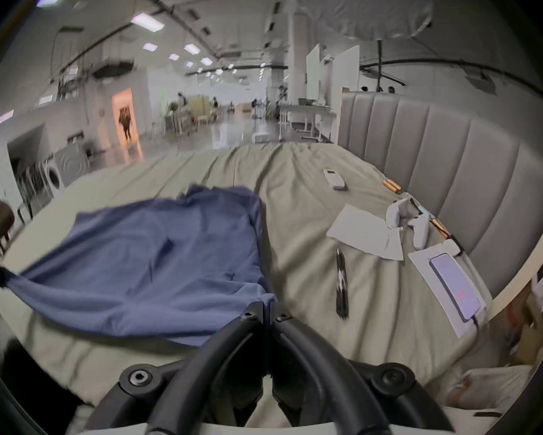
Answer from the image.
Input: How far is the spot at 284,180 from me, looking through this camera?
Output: 0.56 meters
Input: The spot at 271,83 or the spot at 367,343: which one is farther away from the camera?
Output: The spot at 271,83
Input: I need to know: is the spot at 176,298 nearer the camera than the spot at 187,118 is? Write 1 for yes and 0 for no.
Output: 1
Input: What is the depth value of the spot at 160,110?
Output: 5.24 meters
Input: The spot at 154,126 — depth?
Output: 5.21 meters
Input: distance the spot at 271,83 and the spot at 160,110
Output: 4.45 meters
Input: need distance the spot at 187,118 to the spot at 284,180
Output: 6.17 meters
